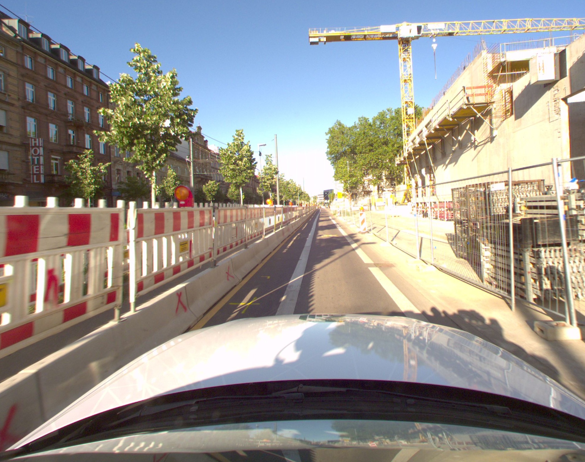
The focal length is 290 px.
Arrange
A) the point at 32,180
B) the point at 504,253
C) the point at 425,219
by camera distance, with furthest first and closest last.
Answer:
the point at 32,180
the point at 425,219
the point at 504,253

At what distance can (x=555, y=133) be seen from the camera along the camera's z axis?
11361 millimetres

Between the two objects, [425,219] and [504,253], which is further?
[425,219]

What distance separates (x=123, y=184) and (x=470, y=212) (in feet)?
160

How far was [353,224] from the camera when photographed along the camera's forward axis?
906 inches

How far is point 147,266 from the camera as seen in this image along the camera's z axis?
3.33 m

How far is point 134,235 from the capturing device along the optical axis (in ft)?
10.1

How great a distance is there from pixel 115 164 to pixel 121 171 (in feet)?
5.41

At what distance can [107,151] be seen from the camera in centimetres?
4178

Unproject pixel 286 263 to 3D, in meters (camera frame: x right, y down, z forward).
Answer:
(-0.13, 0.85, 8.00)

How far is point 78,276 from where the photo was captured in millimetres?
2468

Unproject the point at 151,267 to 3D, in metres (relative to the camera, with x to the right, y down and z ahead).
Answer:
(-1.55, 0.39, 3.40)

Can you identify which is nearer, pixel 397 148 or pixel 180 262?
pixel 180 262

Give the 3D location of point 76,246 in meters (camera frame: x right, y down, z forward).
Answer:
(-1.66, 0.11, 2.41)

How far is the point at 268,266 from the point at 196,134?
15.5 feet

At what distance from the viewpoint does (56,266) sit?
7.44 ft

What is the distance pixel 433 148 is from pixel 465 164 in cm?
847

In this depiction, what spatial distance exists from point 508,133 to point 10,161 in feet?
138

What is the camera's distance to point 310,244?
11.5 metres

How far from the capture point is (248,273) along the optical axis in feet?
22.5

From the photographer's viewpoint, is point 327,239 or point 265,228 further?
point 327,239

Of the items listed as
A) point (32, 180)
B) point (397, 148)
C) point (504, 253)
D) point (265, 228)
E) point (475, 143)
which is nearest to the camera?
point (504, 253)

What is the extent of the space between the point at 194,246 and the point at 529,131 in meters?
16.7
